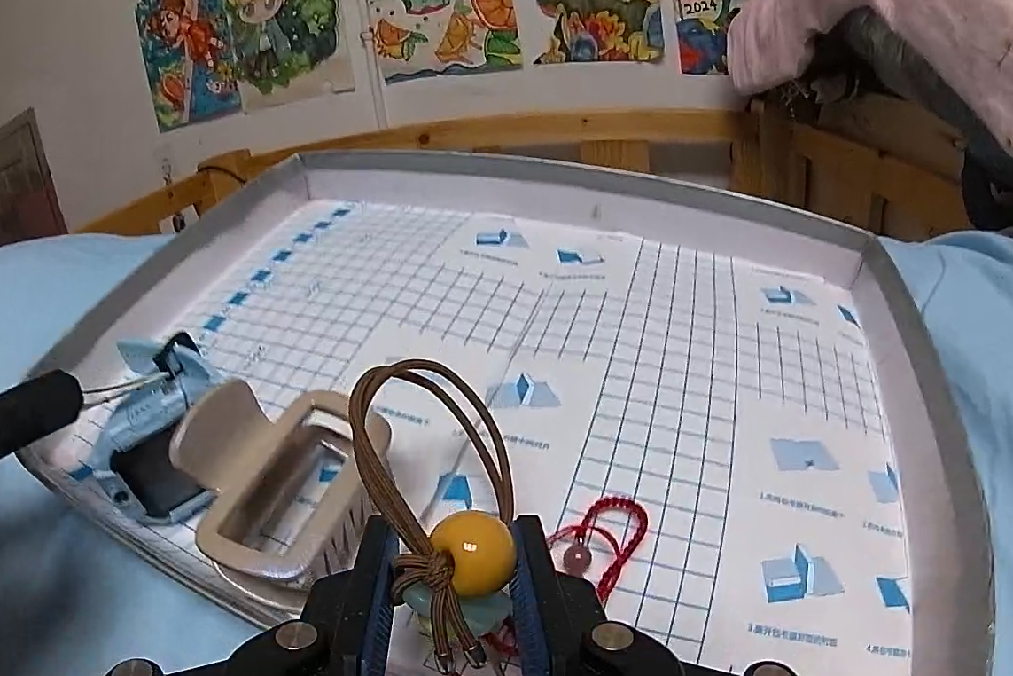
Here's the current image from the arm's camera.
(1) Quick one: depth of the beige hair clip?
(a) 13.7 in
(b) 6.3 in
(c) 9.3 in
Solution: b
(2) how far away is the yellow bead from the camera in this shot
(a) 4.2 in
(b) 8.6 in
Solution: a
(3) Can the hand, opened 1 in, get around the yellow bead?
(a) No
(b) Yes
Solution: b
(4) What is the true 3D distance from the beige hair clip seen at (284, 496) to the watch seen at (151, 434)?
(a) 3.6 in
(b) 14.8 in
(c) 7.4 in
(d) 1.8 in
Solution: d
